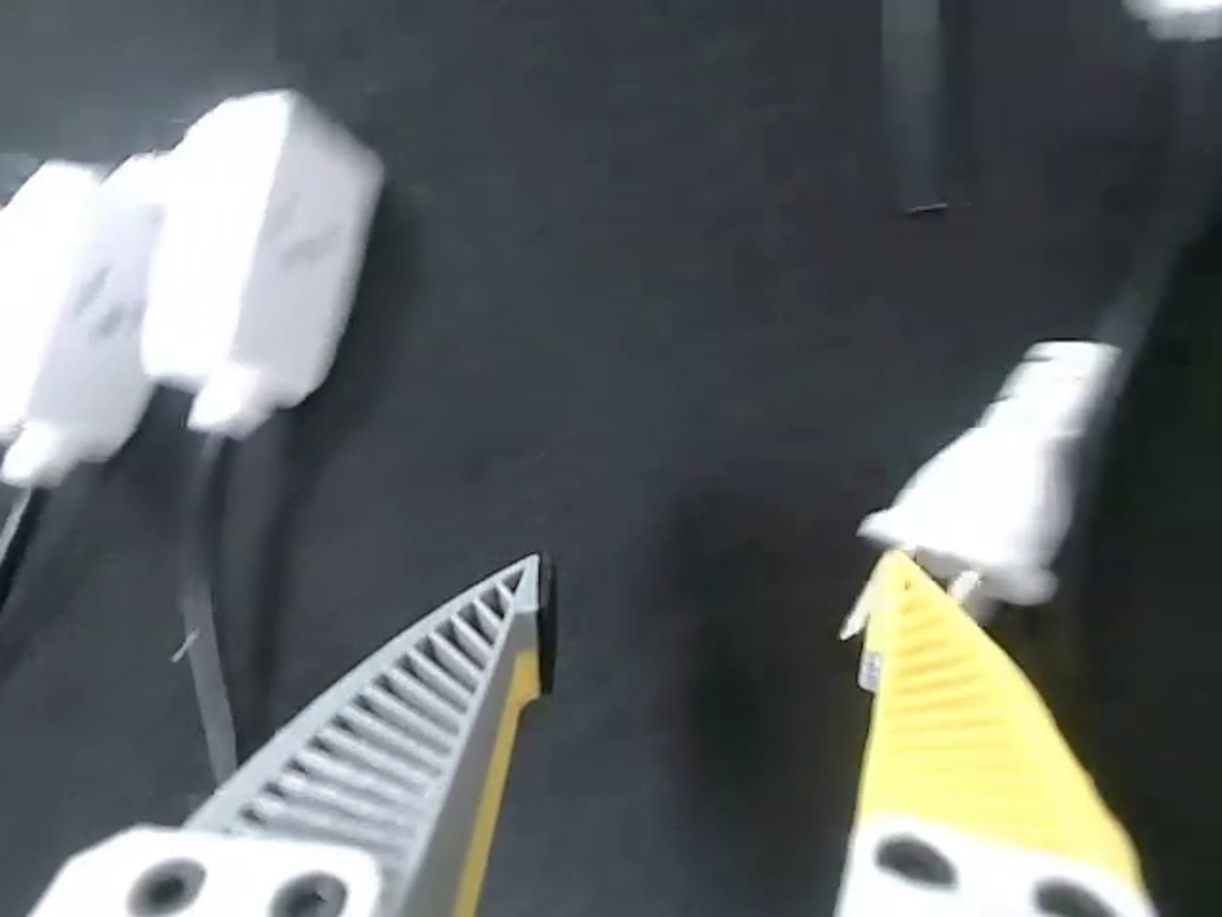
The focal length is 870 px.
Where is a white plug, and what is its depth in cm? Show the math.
Pixel: (273, 190)
Edge pixels: (207, 430), (292, 95)
Span in pixels = sqrt((292 - 207)^2 + (430 - 95)^2) = 346 px
Actual span ≈ 6.5 cm
Depth = focal length * actual span / span in pixels = 870 * 6.5 / 346 = 16.3 cm
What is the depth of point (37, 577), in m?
0.193
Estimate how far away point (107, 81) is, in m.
0.214
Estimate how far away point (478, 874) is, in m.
0.093
